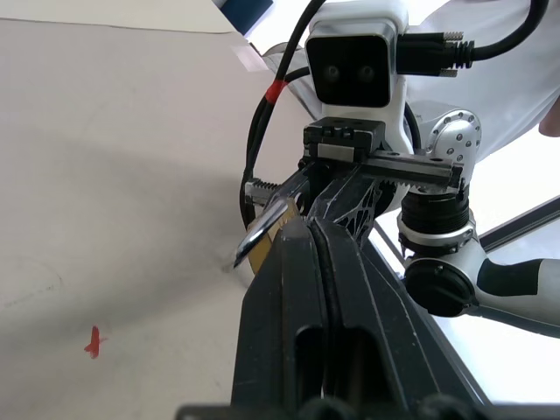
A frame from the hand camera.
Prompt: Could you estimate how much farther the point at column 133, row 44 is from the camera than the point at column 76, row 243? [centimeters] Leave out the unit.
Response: 15.7

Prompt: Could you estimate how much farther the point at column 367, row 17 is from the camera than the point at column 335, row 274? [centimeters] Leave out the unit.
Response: 7.9

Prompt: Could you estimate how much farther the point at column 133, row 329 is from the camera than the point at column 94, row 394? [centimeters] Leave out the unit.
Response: 3.0

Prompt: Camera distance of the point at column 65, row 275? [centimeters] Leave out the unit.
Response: 17.9

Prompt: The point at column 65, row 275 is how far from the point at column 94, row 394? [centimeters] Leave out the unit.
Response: 6.2

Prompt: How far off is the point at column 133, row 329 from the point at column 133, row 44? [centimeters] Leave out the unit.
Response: 29.3

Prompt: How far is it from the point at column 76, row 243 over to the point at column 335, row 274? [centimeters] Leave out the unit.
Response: 17.6

